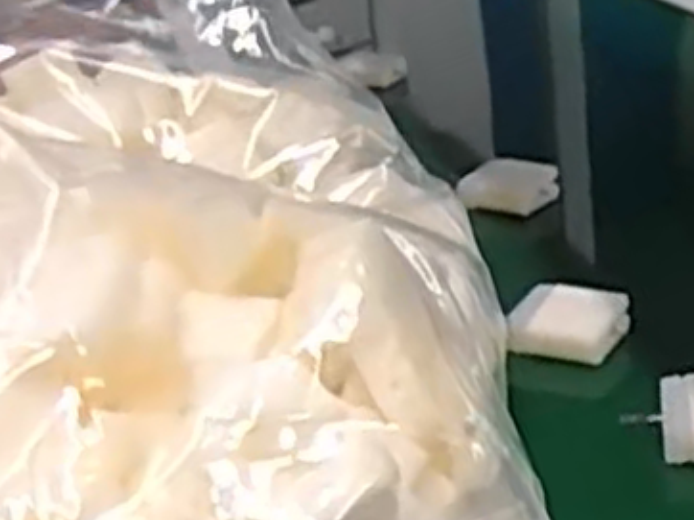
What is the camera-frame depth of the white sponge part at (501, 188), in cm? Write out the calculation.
Edge pixels: (456, 183), (558, 198)
True size across the line of sight ~ 6.2 cm
Size in pixels = sqrt((558 - 456)**2 + (198 - 183)**2) = 103 px
Focal length ~ 1300 px
Distance = focal length * true size / size in pixels = 1300 * 6.2 / 103 = 78.3 cm
